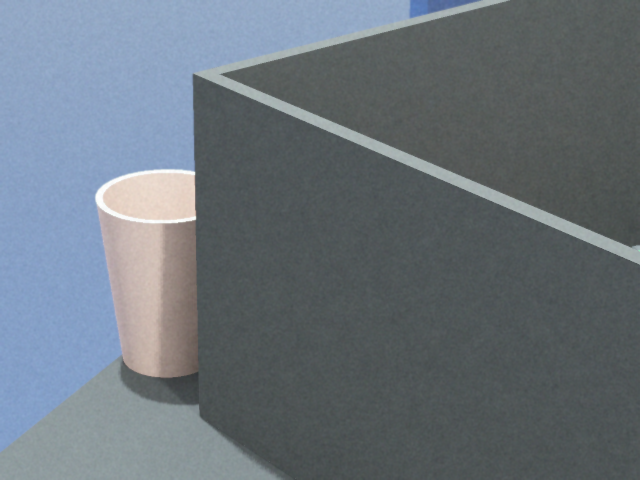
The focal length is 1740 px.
Tell which is farther away: the spot at pixel 399,209 or the cup at 153,269.
=> cup at 153,269
Checking: how far is the spot at pixel 101,77 from my camera right now? In centimeters, please. A rough figure will do. Leave out the unit.
=> 396
Say which is nearer to the lens: the spot at pixel 476,474 or the spot at pixel 639,181.
=> spot at pixel 476,474
distance camera the spot at pixel 486,102
In centimeters, please. A rough figure will do. Leave out the unit.
=> 87
Between the spot at pixel 399,209 and the cup at 153,269, what's the distance? In centimeters, please. A rough figure will do. Leave out the unit.
=> 19
